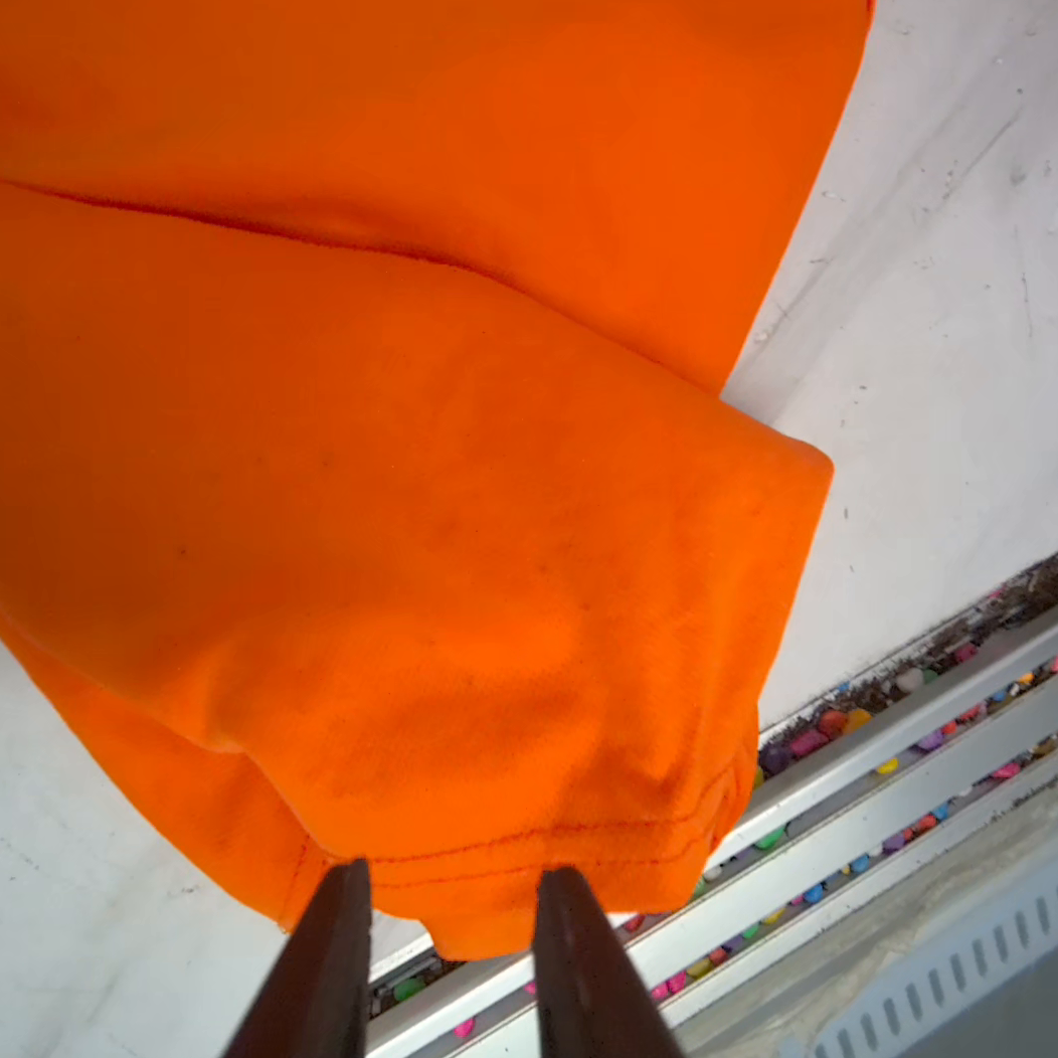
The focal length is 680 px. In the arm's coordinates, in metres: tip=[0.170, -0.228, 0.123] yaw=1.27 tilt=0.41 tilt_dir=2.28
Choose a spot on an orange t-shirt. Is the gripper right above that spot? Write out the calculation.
Orange t-shirt: at (253, 255)
Spot straight below the gripper: (397, 701)
Offset right in the image ≈ -0.031 m
Offset up in the image ≈ 0.100 m
Image right, in the arm's axes = (cos(yaw), sin(yaw)) = (cos(1.27), sin(1.27)) = (0.296, 0.955)
Image up, in the arm's axes = (-sin(yaw), cos(yaw)) = (-0.955, 0.296)
Move = offset right · image right + offset up · image up = -0.031 · (0.296, 0.955) + 0.100 · (-0.955, 0.296) = (-0.105, 0.000) m
Goal = tip + move = (0.170, -0.228) + (-0.105, 0.000) = (0.065, -0.228) m
Length of the move = √((-0.105)² + 0.000²) = 0.105 m
Lined up (within 0.02 m)? 0.105 ≥ 0.02, so no
